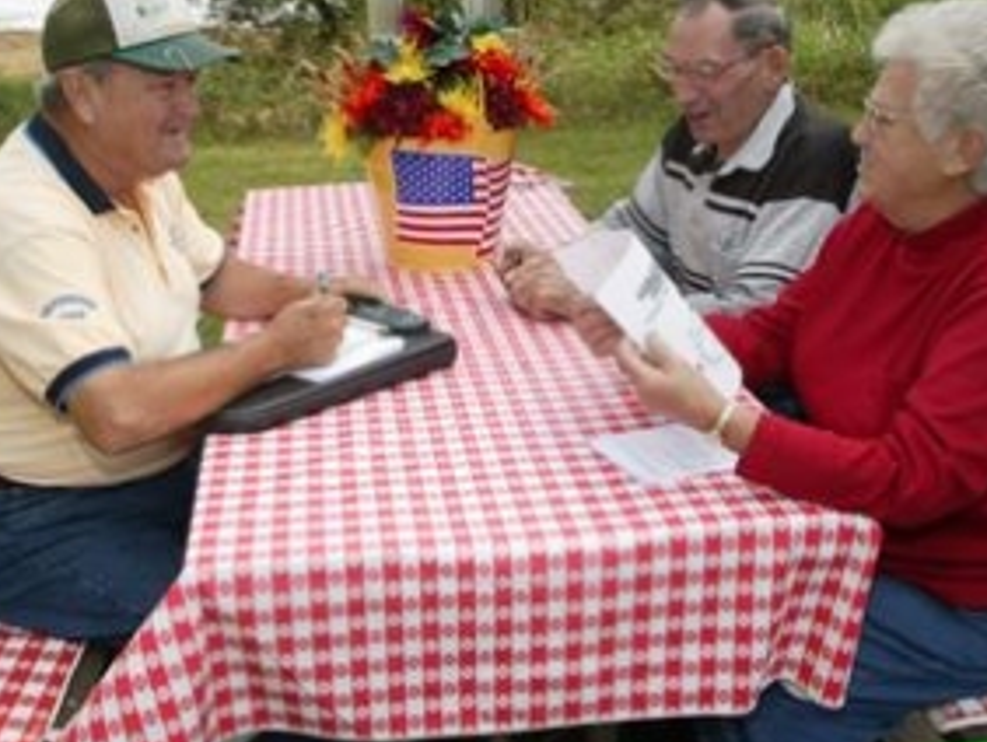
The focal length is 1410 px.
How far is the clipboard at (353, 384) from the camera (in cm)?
211.7
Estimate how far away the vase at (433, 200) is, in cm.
280.3
